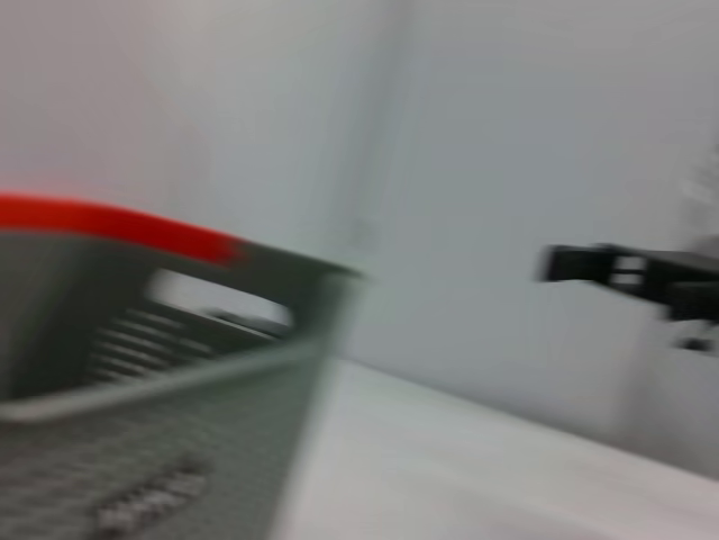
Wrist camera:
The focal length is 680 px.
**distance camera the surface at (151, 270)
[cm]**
51.5 cm

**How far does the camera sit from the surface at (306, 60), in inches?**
28.6 in

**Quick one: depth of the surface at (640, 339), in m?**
0.850 m

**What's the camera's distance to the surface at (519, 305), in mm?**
901 mm

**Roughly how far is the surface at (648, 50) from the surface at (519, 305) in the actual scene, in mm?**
346 mm

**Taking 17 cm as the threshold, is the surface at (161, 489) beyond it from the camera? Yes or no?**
yes

